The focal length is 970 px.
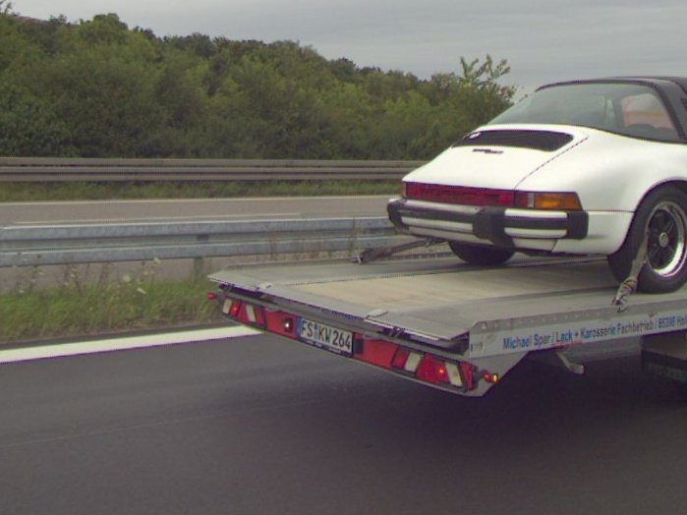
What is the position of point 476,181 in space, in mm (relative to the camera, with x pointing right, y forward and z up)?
(644, 4834, 365)

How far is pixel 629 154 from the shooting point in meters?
5.60

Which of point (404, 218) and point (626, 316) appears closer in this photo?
point (404, 218)

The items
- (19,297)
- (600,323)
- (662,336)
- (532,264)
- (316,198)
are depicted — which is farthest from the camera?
(532,264)

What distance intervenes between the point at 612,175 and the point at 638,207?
29 centimetres

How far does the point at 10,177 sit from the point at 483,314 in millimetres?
19321

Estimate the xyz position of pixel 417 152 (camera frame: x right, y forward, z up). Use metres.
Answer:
(0.35, 4.78, 0.50)

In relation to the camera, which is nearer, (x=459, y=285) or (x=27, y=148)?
(x=459, y=285)

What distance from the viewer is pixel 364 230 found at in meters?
4.58

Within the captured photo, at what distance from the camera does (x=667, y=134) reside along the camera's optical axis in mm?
6068

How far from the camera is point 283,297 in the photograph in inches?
193

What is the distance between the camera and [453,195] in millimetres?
4870

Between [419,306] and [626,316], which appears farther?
[626,316]

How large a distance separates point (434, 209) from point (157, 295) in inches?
57.0

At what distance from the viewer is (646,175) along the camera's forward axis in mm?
5709

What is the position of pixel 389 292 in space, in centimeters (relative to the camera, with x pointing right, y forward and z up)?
(23, 522, -17)

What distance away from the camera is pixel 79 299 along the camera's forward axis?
4.80m

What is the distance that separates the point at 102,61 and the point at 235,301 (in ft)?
79.6

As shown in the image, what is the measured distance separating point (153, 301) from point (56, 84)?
74.8ft

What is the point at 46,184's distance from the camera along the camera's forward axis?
71.5 feet

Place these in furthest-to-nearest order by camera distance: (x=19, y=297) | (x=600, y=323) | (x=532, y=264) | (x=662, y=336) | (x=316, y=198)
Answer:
(x=532, y=264), (x=662, y=336), (x=600, y=323), (x=19, y=297), (x=316, y=198)

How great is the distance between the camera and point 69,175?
2346cm

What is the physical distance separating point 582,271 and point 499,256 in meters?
1.26
